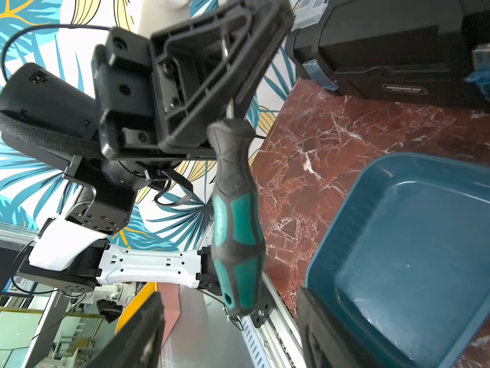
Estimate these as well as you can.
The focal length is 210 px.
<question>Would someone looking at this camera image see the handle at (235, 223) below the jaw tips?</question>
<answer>No</answer>
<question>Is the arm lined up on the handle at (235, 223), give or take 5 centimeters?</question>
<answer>Yes</answer>
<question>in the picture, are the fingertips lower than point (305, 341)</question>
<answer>No</answer>
